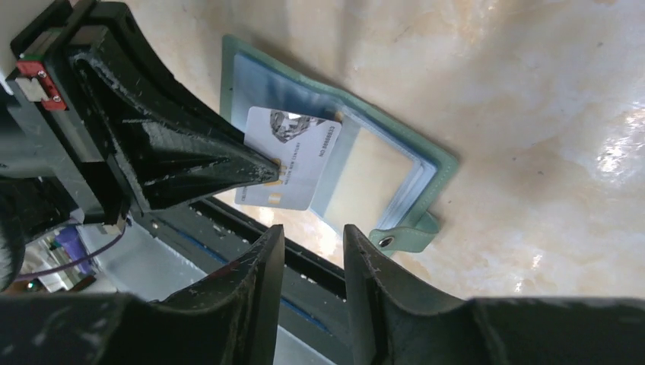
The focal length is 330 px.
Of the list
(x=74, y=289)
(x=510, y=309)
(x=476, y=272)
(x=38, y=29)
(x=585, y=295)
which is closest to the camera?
(x=510, y=309)

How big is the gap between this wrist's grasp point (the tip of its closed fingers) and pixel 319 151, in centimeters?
7.4

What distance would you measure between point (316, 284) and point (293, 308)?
0.211 feet

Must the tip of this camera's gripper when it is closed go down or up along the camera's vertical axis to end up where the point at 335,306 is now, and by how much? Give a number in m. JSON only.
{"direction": "down", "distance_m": 0.094}

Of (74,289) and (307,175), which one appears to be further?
(74,289)

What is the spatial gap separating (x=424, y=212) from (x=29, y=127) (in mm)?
195

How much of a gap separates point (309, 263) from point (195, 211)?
0.161 meters

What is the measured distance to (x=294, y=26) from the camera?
0.188 meters

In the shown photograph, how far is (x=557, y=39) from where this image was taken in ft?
0.410

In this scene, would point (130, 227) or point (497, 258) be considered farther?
point (130, 227)

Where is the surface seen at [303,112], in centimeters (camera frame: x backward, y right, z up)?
(-20.1, -1.2, 4.4)

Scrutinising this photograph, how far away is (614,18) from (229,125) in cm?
17.8

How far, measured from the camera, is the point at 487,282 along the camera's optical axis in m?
0.200

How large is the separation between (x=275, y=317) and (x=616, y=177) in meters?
0.148

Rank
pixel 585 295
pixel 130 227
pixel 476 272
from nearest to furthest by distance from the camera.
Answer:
pixel 585 295, pixel 476 272, pixel 130 227

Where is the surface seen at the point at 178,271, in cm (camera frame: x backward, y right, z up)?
(-52.1, -23.0, -13.9)

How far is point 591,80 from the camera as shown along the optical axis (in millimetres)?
125

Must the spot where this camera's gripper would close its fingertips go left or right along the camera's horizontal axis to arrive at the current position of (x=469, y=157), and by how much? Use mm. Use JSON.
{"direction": "right", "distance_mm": 79}

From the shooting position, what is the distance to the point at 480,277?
0.201m

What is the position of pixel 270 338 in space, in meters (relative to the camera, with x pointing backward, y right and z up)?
(-0.091, -0.015, -0.042)

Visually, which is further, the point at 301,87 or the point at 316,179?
the point at 316,179

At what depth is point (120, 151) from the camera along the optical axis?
0.513 ft

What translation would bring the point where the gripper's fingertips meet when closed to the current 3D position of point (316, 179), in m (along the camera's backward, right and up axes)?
(-0.079, -0.001, 0.024)

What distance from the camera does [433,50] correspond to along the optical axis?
0.152 m

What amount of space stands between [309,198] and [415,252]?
83mm

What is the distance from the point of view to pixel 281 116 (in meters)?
0.188

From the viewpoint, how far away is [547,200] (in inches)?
6.15
